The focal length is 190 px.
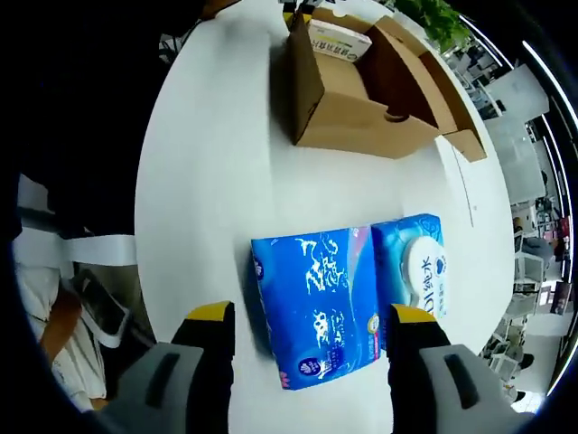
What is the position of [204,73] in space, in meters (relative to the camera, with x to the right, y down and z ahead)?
(-0.146, -0.220, 0.191)

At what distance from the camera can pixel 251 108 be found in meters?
0.202

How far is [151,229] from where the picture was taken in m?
0.152

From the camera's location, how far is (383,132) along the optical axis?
17.8 cm

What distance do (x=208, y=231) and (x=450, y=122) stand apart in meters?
0.383

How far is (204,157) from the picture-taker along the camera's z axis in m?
0.179

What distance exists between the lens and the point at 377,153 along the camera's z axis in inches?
9.16

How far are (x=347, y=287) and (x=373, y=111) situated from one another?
153mm

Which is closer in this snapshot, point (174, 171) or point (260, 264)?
point (260, 264)

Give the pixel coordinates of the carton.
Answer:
[338, 40]

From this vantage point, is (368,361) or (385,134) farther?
(385,134)

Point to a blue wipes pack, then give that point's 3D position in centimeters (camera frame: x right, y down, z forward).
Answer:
(417, 272), at (10.5, 4.7, 14.6)

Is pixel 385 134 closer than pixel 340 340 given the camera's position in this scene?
No

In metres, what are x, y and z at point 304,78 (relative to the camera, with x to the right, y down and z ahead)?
(0.003, -0.155, 0.164)

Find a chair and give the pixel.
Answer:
(99, 307)

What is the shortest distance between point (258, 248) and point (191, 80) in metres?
0.267

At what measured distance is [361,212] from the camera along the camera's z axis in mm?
219

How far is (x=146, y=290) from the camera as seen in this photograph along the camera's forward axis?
0.460 ft

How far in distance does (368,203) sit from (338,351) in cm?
16.8

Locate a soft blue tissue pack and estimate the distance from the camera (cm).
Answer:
[316, 298], 12.8 cm

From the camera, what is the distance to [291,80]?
219 mm
